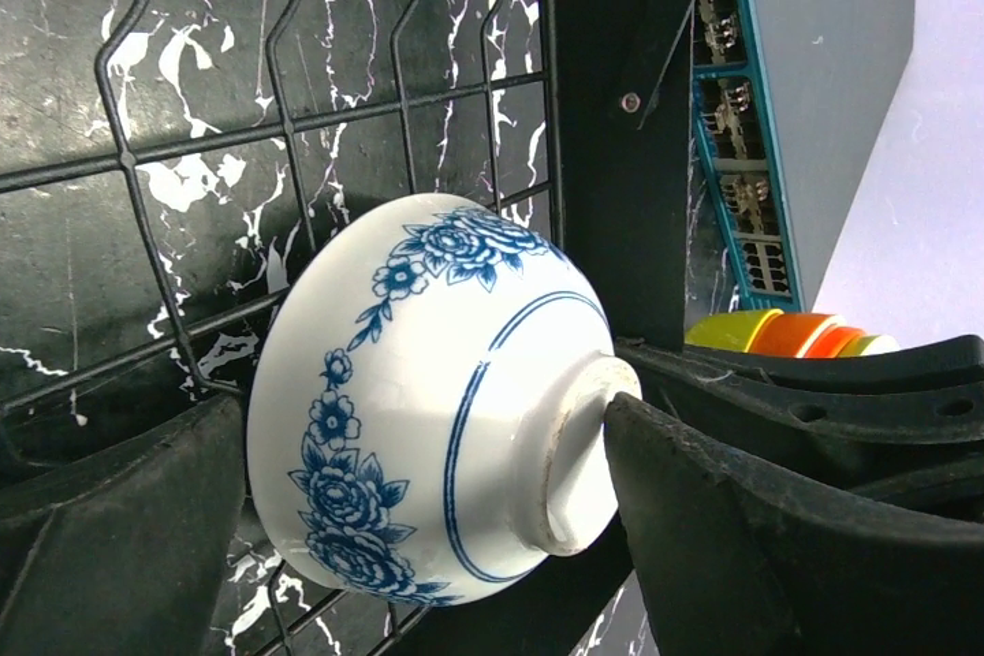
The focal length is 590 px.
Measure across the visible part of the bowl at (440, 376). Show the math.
True size ~ 8.2 cm
Edges: (260, 365), (601, 435)
Size in the image = sqrt((601 - 260)**2 + (435 - 365)**2) = 348 px
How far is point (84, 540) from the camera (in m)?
0.079
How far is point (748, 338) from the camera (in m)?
0.325
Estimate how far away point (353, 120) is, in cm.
17.3
